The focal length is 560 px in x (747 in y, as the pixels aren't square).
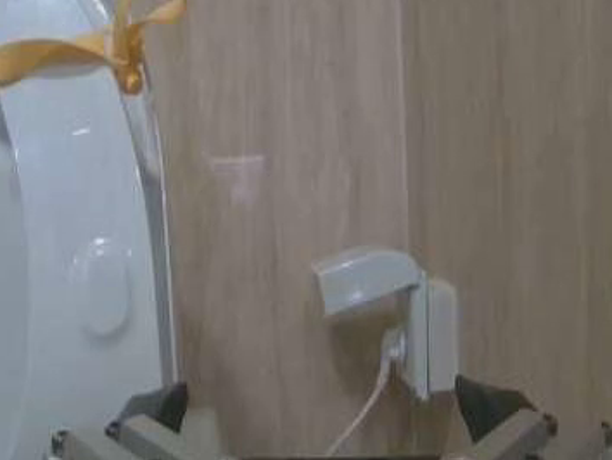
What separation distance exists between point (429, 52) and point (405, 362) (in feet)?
0.90

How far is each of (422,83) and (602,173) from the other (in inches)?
13.18

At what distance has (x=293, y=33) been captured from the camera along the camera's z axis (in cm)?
73.8

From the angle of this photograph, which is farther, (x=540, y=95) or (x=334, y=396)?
(x=334, y=396)

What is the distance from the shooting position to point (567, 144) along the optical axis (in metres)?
0.41

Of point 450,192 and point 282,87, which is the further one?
point 282,87

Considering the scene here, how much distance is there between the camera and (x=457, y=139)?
600 millimetres

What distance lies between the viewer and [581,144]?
396mm

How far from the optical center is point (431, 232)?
0.68 metres

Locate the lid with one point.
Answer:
[116,175]

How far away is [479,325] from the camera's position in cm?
56.5

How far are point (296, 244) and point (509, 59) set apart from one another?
1.073 ft

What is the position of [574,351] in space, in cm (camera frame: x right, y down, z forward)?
(19.9, 6.7, 41.4)

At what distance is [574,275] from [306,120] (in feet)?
1.32

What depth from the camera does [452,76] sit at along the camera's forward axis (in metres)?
0.60

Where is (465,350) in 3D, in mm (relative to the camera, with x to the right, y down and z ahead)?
(169, 95, 595)

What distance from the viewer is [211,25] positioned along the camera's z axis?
72.3 cm

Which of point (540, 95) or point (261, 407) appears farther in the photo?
point (261, 407)
